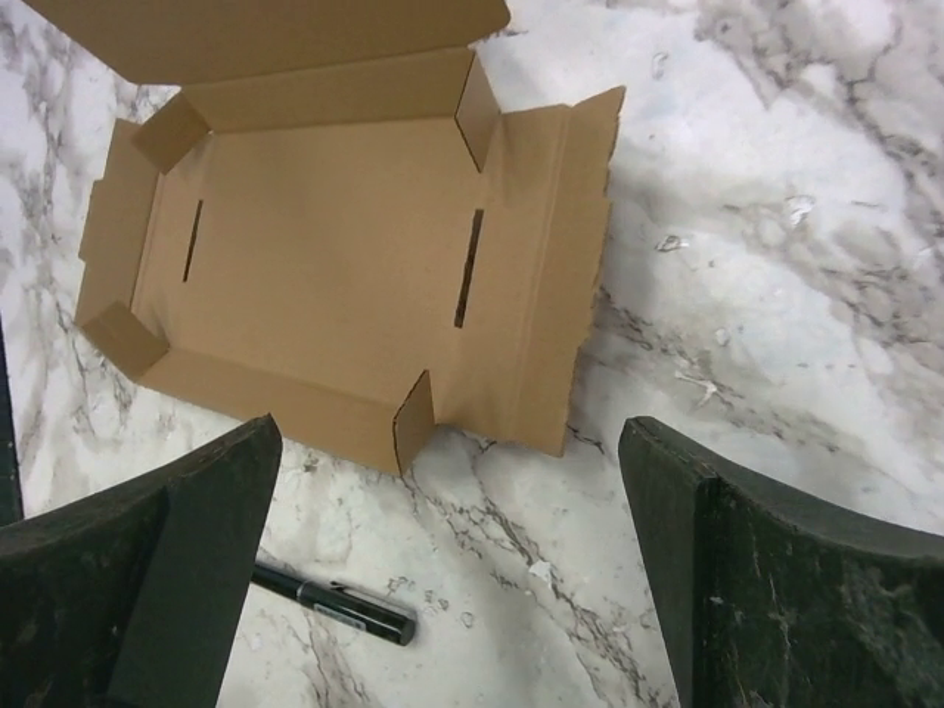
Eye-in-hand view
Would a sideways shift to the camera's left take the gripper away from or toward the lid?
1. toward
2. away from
1
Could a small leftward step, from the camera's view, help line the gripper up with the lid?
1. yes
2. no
1
